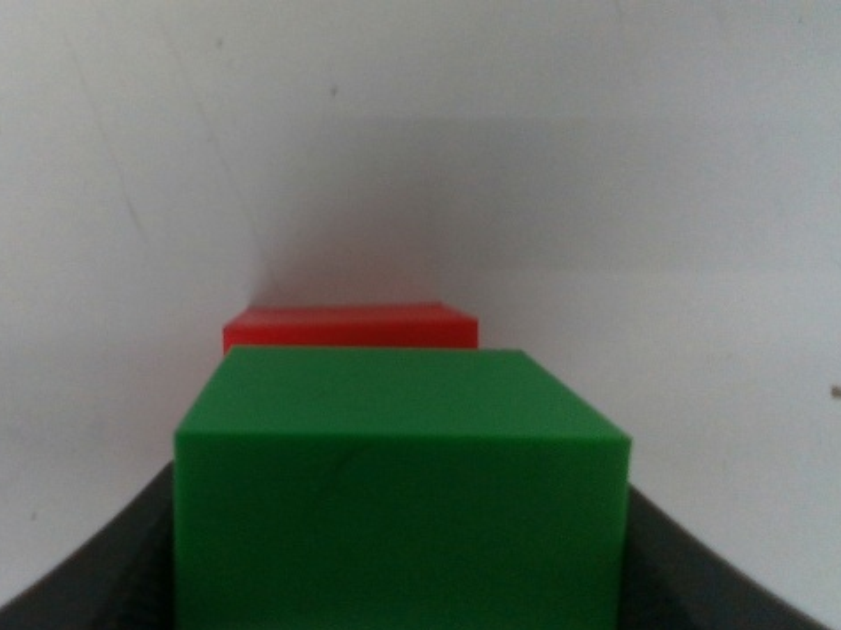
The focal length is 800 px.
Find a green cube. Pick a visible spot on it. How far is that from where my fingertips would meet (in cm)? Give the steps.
Where the fingertips would meet: pixel (380, 531), depth ≈ 11.9 cm
Green cube: pixel (400, 476), depth ≈ 9.5 cm
Ahead = object depth - fingertip depth = 9.5 - 11.9 = -2.4 cm
Right of the fingertips ≈ 0.1 cm
Down from the fingertips ≈ -1.3 cm
Distance = sqrt(ahead^2 + right^2 + down^2) = sqrt((-2.4)^2 + 0.1^2 + (-1.3)^2) = 2.7 cm
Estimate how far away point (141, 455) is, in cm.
20.4
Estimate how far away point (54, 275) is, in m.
0.197
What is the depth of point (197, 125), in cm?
19.4
